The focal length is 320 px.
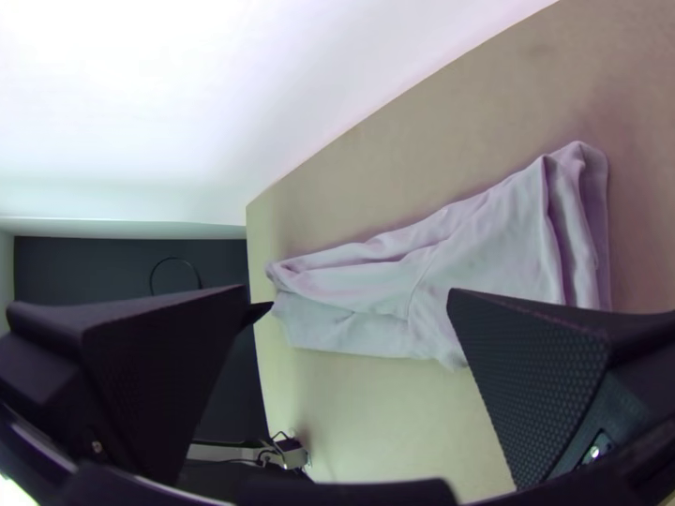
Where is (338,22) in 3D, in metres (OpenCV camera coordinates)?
(0.000, -0.232, 0.265)

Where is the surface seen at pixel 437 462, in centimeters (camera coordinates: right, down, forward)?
(12.2, 27.2, 33.4)

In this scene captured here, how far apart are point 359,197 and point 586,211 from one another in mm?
311

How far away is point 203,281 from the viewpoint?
1.781m

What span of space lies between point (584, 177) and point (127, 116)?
1.899 feet

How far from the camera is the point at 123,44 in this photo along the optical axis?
9.44 inches

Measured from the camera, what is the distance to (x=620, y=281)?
17.0cm

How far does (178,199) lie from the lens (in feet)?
2.890

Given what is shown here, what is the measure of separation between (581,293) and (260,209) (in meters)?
0.767

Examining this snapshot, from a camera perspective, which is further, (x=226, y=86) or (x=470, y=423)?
(x=226, y=86)

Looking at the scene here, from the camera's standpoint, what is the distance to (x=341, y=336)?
506 mm

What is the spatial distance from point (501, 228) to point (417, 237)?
0.343 feet

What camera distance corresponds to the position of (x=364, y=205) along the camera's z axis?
44.3 centimetres

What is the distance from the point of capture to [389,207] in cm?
39.9

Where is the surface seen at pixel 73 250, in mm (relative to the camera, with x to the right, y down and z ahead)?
(-1523, 45, 1401)

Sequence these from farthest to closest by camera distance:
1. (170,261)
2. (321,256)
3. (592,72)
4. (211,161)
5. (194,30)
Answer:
(170,261), (211,161), (321,256), (194,30), (592,72)

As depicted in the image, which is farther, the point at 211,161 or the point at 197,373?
the point at 211,161

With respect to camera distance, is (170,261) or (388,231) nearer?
(388,231)

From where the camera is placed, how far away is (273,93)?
39.5 cm

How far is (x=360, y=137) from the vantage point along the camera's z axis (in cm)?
44.2

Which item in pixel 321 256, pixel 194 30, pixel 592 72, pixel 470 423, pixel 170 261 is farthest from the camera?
pixel 170 261

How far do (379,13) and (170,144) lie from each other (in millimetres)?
444
